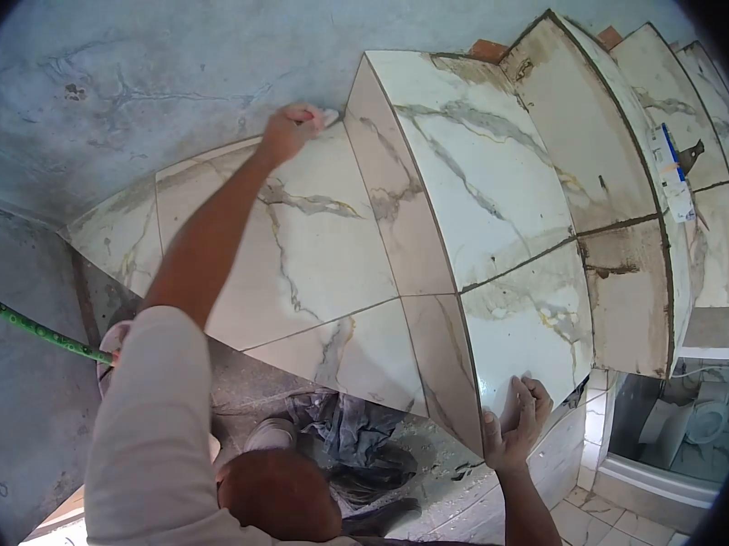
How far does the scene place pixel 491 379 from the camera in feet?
1.046

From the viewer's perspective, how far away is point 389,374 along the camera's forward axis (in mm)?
489

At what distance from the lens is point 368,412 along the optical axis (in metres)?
0.561

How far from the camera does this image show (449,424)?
1.366 feet

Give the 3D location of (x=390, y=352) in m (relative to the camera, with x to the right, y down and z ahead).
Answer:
(0.047, 0.143, 0.494)

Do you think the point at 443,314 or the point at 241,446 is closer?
the point at 443,314

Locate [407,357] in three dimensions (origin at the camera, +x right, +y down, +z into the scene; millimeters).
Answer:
(81, 157, 501)

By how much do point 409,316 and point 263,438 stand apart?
15.63 inches

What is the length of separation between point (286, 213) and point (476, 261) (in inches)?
12.69

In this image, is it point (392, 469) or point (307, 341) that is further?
point (392, 469)

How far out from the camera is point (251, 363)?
54.2 cm

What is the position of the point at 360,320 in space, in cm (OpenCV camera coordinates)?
(-0.7, 8.2, 48.3)

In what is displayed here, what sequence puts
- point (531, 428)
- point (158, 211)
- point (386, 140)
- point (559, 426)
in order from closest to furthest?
point (531, 428) → point (386, 140) → point (158, 211) → point (559, 426)

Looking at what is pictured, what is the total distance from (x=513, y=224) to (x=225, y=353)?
586mm

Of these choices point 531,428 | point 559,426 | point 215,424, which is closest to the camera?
point 531,428

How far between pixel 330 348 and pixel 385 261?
0.598 ft

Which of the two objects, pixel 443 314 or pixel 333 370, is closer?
pixel 443 314

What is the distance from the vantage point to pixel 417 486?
1.978 ft

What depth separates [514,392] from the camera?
0.322 m

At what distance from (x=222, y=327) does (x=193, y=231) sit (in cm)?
21.7

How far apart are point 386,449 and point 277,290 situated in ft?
1.517

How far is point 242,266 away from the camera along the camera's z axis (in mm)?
440

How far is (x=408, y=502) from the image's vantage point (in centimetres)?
57.9
